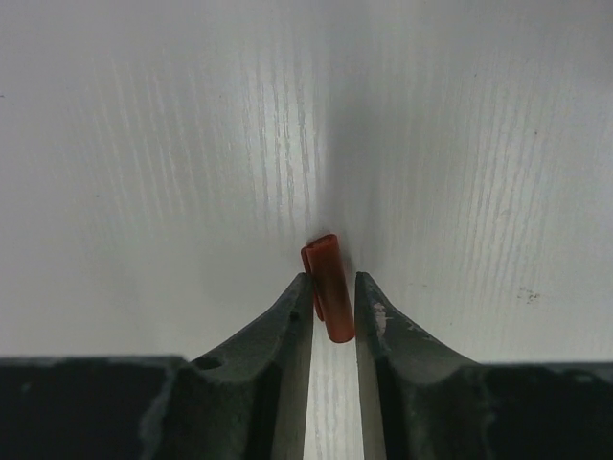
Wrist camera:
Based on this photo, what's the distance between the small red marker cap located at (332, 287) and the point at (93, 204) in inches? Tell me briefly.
~3.7 inches

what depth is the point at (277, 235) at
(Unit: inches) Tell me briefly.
6.0 inches.

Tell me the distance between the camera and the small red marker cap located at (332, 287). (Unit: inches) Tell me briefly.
Roughly 5.9 inches from the viewpoint.

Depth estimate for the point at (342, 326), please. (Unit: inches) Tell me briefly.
6.2 inches, roughly.

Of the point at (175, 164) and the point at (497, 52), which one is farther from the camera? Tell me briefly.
Farther: the point at (175, 164)

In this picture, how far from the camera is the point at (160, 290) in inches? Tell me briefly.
Roughly 6.7 inches.

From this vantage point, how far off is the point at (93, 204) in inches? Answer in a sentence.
It's about 6.3 inches away.

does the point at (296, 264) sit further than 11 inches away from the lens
No.

